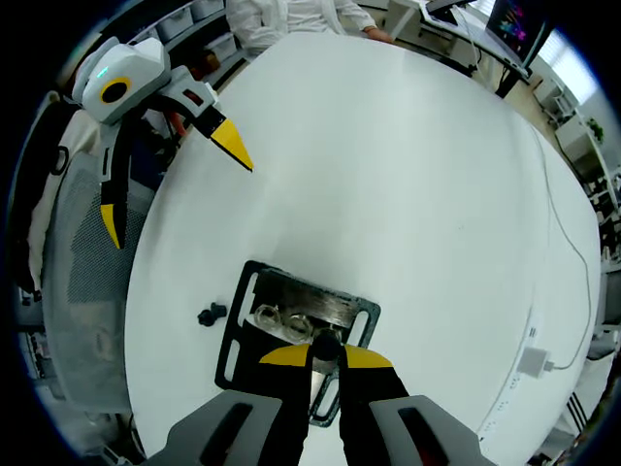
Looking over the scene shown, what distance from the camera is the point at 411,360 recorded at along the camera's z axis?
175mm

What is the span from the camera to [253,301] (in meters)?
0.177

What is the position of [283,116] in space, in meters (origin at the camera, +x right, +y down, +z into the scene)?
(-0.048, -0.167, 0.223)

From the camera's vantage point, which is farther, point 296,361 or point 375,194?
point 375,194

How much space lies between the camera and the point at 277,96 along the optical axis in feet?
0.758

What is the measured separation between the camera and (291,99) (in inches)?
9.01

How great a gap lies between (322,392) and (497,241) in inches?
10.51

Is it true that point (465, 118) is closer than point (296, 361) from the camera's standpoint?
No

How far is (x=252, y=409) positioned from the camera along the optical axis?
0.156ft

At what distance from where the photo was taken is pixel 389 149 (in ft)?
0.692

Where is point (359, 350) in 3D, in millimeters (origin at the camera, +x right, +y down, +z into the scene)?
(20, 55, 98)

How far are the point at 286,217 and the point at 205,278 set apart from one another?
0.360 ft

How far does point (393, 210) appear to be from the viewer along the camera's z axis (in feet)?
0.654

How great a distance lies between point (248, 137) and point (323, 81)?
0.146m

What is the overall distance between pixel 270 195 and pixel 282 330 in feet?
0.443

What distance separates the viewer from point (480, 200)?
0.199 m

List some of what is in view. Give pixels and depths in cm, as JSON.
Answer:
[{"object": "small dark rubber stopper", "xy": [327, 344], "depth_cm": 11.3}]

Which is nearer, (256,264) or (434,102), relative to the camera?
(256,264)
